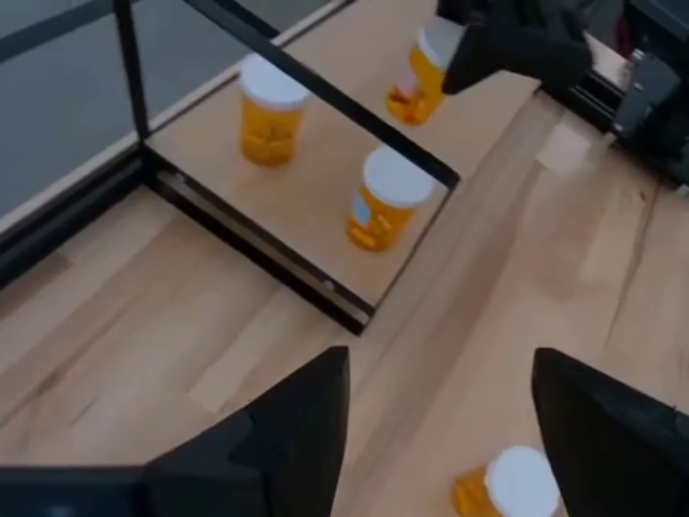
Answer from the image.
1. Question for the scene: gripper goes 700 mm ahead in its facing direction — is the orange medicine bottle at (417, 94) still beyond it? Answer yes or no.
no
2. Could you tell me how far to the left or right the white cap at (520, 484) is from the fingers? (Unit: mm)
right by 58
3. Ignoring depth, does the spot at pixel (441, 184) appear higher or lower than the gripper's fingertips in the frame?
higher
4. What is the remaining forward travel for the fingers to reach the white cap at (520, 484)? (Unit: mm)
144
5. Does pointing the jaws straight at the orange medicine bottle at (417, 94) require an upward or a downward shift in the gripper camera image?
up
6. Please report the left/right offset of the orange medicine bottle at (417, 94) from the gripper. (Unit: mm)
left by 2
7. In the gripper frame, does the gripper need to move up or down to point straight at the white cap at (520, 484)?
down
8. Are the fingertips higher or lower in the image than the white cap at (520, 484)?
higher
